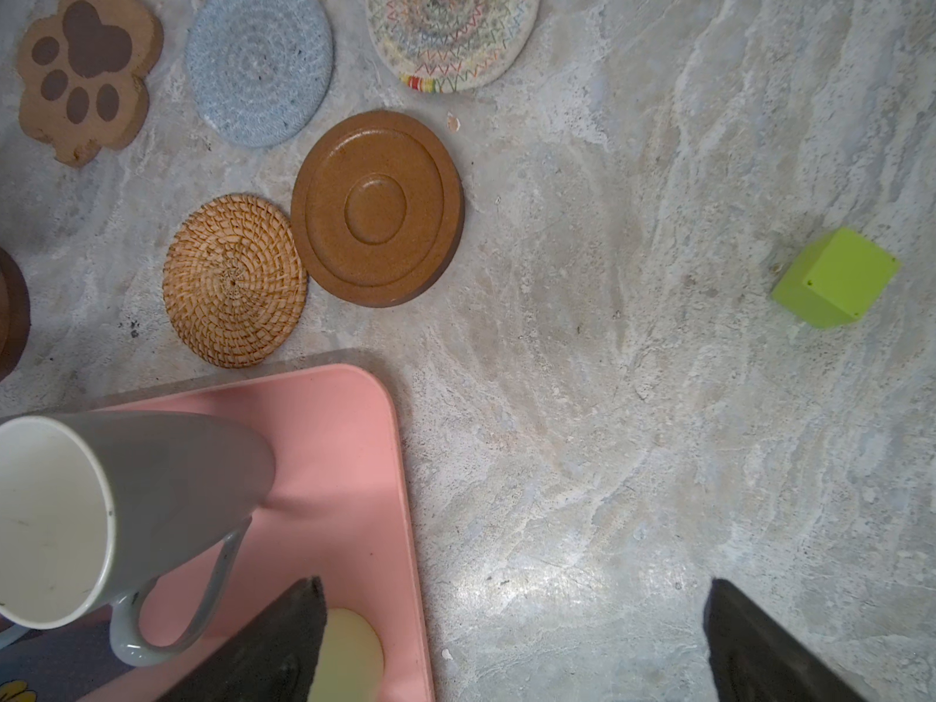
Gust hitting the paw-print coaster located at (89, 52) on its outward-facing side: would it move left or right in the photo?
Right
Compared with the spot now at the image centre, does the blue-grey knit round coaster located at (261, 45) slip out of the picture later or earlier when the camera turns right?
Earlier
